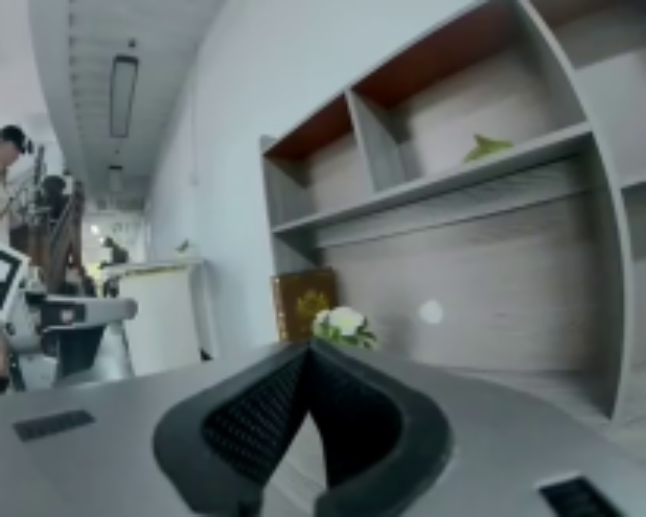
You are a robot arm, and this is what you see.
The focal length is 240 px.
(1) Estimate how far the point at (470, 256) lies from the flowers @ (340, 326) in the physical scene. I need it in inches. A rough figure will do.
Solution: 10 in
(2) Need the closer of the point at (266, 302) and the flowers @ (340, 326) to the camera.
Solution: the flowers @ (340, 326)
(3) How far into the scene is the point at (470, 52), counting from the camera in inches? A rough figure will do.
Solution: 11 in
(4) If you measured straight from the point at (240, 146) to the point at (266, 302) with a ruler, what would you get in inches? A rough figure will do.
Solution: 27 in
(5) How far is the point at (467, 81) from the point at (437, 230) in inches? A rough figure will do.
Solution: 11 in
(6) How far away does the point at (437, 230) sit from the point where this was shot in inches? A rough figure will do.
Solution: 17 in
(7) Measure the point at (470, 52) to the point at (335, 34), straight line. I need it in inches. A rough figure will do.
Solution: 17 in
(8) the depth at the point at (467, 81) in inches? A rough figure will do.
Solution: 13 in
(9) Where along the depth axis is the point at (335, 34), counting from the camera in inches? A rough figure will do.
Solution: 21 in
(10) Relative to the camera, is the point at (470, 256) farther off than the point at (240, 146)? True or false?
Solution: false
